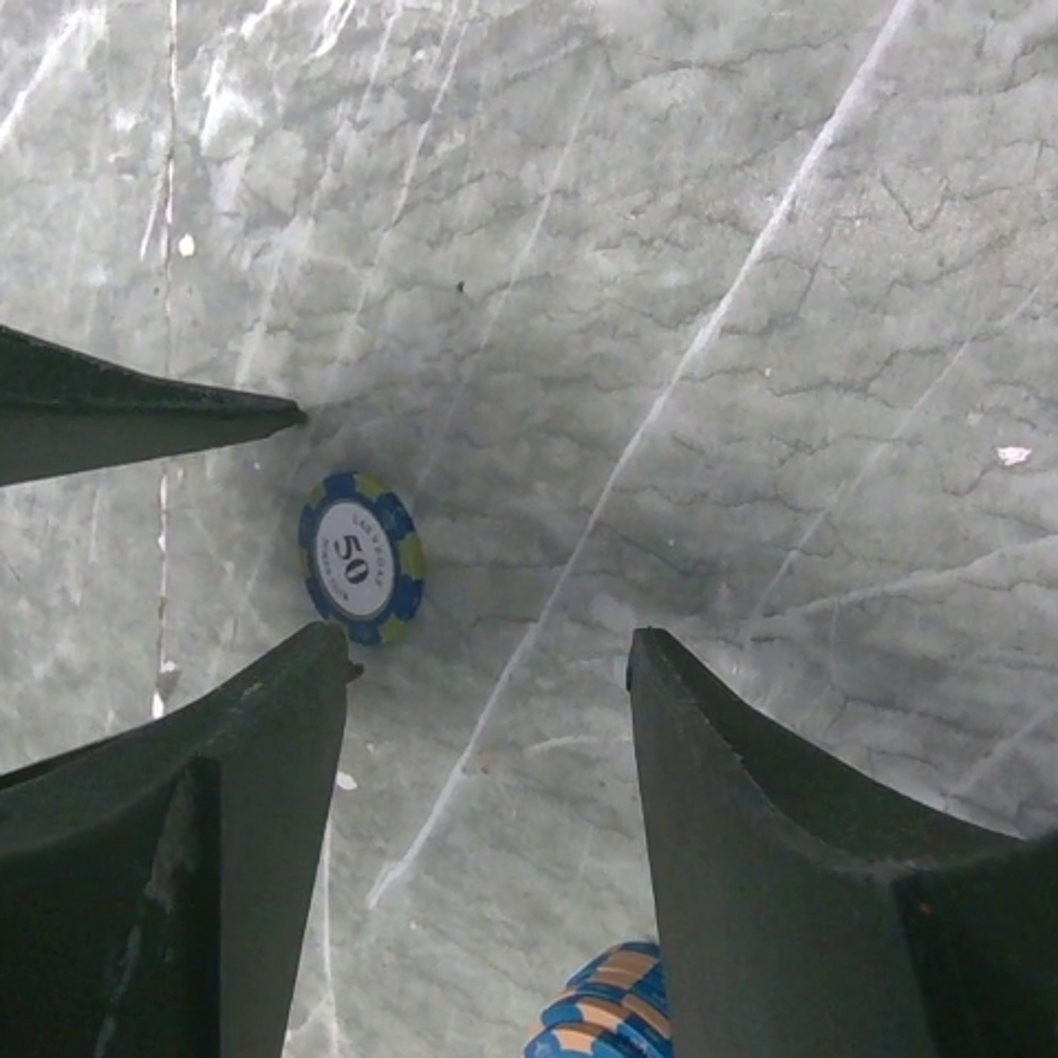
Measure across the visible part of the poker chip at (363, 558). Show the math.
Physical size ≈ 4.0 cm
Edges: (349, 472), (377, 644)
Size in the image = sqrt((377 - 349)^2 + (644 - 472)^2) = 174 px
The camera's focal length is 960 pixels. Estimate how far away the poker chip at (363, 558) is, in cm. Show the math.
Distance from the camera = focal length * physical size / size in the image = 960 * 4.0 / 174 = 22.1 cm
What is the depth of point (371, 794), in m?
0.233
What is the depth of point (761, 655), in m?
0.160
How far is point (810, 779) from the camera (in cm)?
8.5
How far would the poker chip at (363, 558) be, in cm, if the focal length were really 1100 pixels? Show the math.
Distance from the camera = focal length * physical size / size in the image = 1100 * 4.0 / 174 = 25.3 cm
